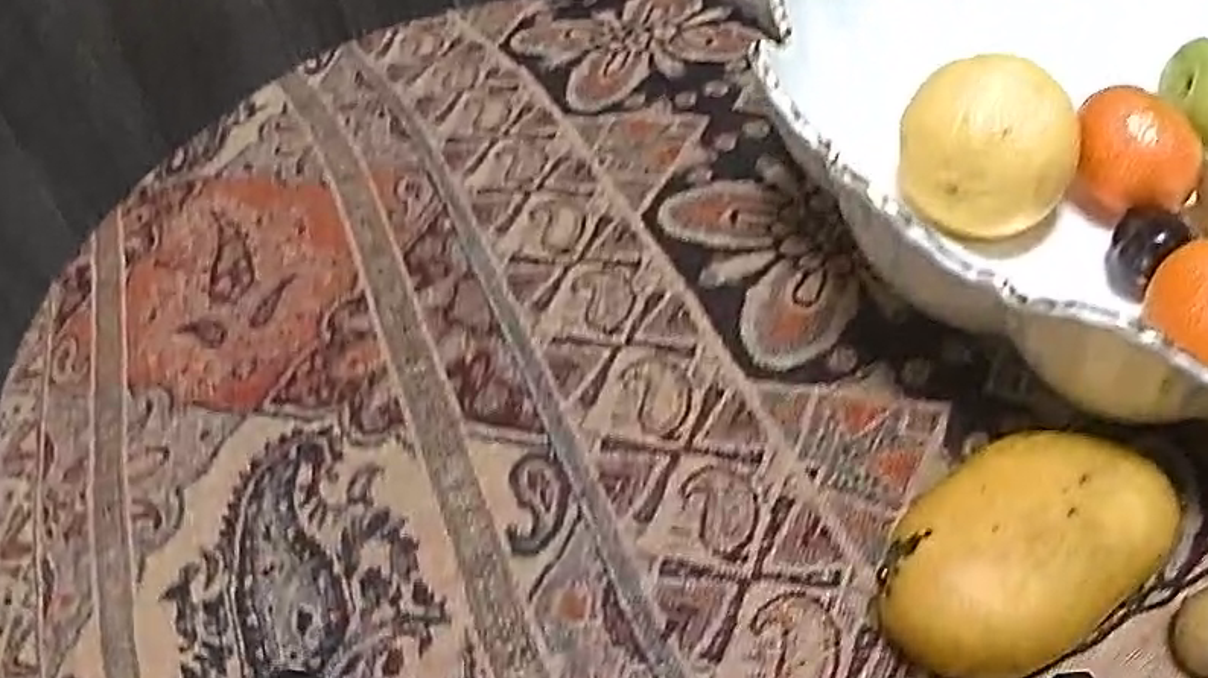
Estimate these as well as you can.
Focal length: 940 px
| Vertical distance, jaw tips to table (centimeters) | 6.9 |
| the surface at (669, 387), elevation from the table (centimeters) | 0.0 |
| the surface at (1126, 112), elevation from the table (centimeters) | 4.5 |
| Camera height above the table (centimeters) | 19.2 |
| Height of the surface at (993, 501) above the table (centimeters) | 3.1 |
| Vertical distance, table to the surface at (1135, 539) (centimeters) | 2.3 |
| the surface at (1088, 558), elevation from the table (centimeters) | 2.7 |
